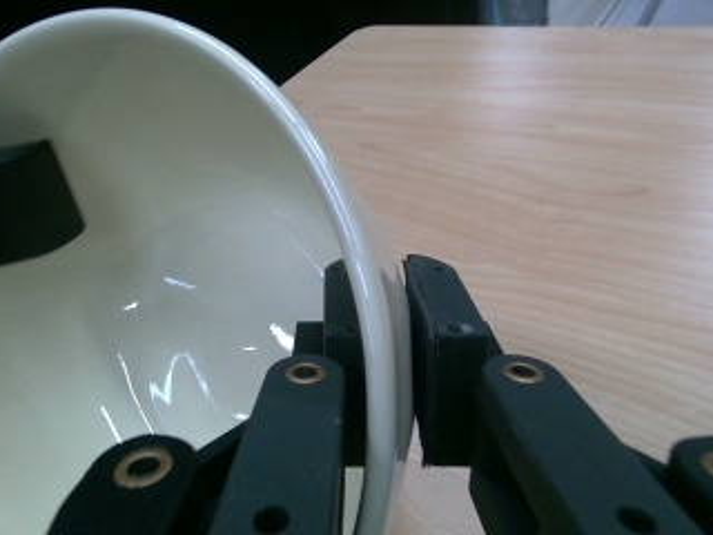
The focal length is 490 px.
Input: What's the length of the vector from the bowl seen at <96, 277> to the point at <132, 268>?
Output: about 1.3 cm
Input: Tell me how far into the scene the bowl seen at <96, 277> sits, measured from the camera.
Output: about 17.5 cm
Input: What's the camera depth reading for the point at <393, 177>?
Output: about 36.8 cm
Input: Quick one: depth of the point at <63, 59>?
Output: about 11.4 cm
